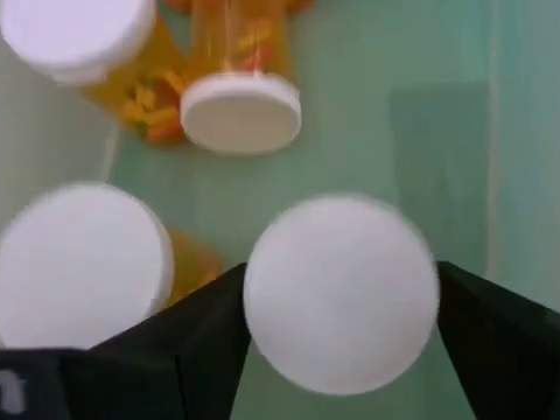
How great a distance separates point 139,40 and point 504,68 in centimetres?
15.5

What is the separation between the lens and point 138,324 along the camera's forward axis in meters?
0.071

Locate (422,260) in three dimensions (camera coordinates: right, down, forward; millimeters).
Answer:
(32, 11, 82)

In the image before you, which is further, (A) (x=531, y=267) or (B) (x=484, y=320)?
(A) (x=531, y=267)

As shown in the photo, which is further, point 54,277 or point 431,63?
point 431,63

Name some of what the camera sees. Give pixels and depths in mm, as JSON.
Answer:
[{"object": "upright pill bottle", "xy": [342, 291], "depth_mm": 82}]

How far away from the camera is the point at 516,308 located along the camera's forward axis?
0.070m

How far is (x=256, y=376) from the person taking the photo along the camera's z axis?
0.148 metres

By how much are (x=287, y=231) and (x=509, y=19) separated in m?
0.170

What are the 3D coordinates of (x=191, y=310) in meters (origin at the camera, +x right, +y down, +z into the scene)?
(-0.017, 0.020, 0.076)

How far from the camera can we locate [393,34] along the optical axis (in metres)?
0.179

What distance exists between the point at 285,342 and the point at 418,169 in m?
0.109

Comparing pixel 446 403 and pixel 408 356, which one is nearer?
pixel 408 356

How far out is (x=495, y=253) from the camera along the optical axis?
14.7 cm

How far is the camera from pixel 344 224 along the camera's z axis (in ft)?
0.277

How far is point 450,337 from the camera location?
90 millimetres

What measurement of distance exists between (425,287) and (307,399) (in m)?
0.086

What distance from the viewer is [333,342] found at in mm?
80
